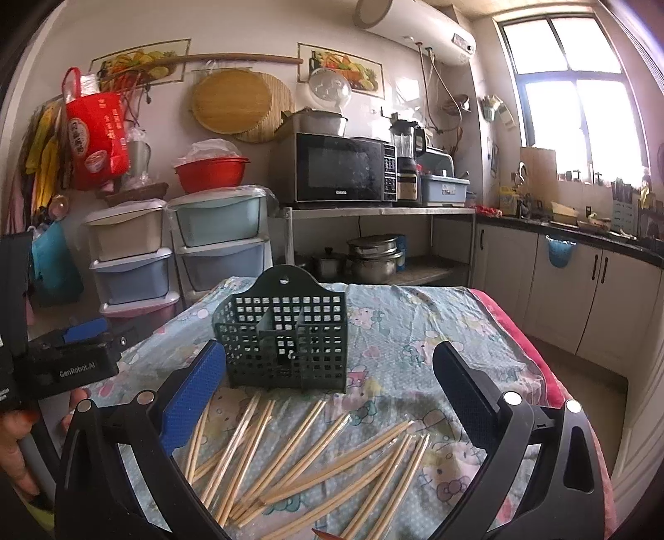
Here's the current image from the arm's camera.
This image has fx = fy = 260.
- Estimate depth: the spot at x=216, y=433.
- 0.241 m
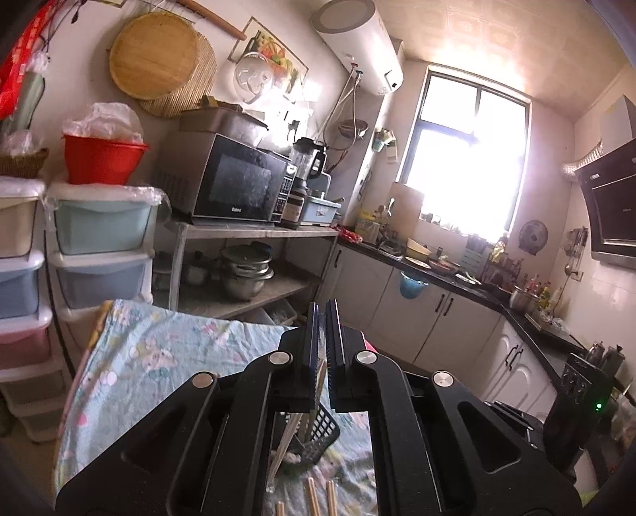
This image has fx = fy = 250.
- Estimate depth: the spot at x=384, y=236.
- 1.822 m
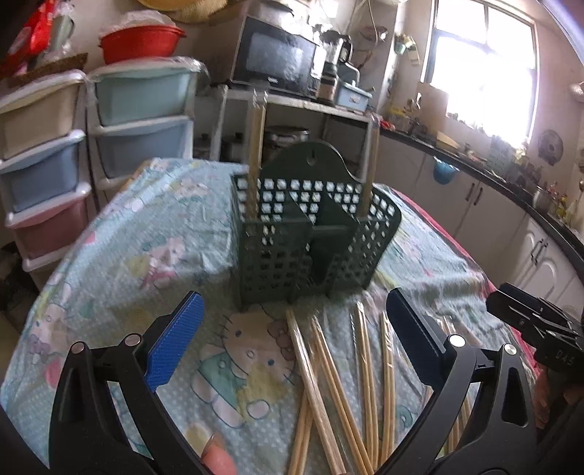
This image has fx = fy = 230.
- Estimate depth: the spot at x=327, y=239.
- 0.217 m
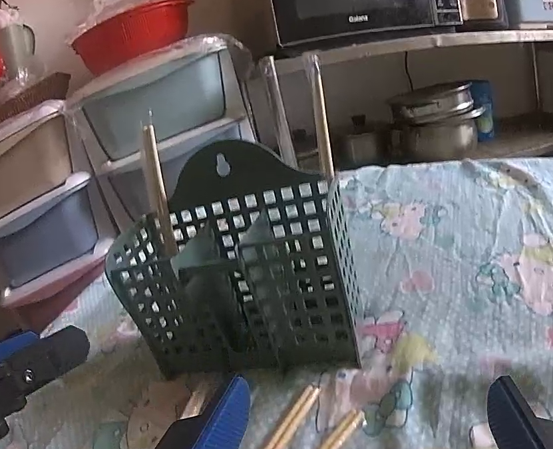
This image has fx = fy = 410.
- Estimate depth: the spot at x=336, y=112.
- 1.211 m
